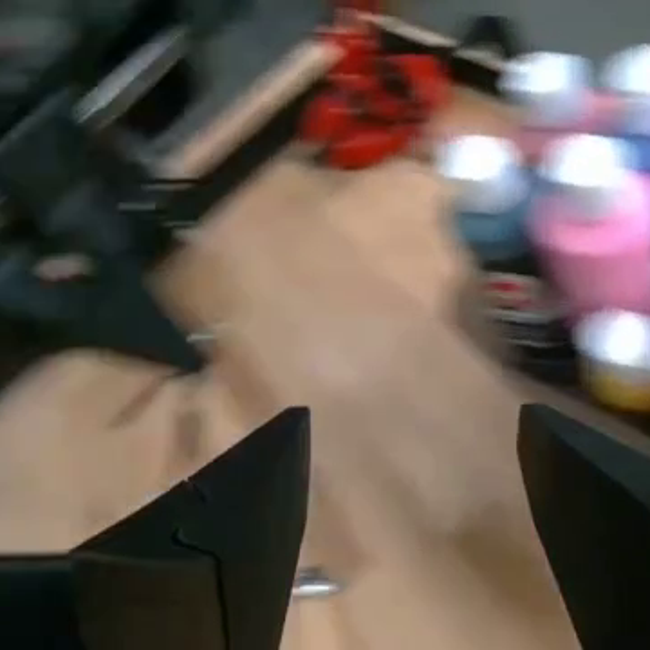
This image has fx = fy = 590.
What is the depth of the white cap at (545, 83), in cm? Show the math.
True size ≈ 3.2 cm
Edges: (545, 53), (545, 125)
Apparent size = 125 - 53 = 72 px
Distance = focal length × true size / apparent size = 590 × 3.2 / 72 = 26.2 cm
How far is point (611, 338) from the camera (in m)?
0.25
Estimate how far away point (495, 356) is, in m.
0.39
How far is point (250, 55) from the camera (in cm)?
304.9
